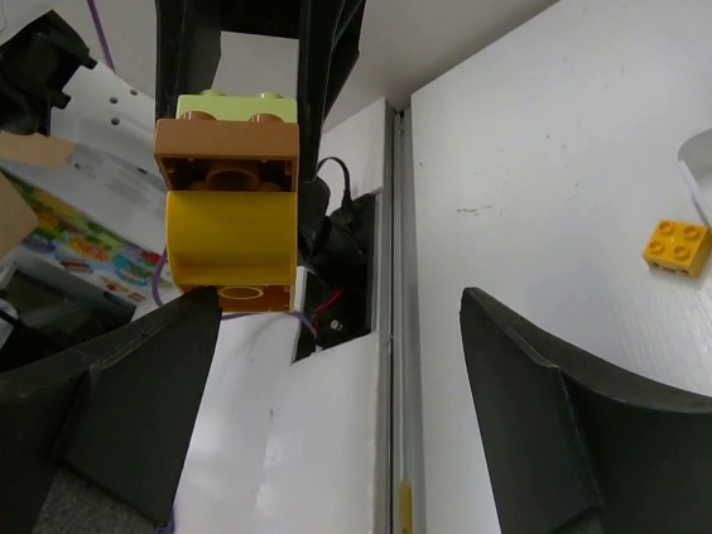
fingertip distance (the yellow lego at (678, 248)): 29cm
